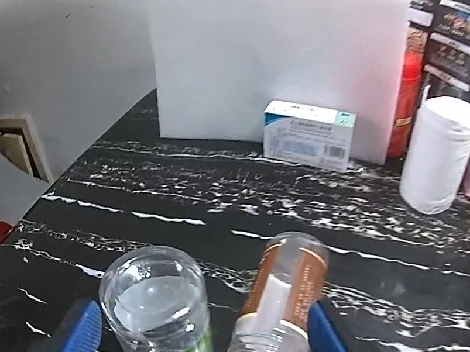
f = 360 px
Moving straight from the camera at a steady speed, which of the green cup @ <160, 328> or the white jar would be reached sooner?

the green cup

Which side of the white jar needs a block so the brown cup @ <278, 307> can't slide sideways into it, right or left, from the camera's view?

left

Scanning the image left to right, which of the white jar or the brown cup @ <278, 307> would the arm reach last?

the white jar

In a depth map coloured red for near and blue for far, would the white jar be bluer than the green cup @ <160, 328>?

yes

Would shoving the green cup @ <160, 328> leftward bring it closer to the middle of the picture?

no

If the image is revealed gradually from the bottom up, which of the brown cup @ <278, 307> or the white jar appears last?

the white jar

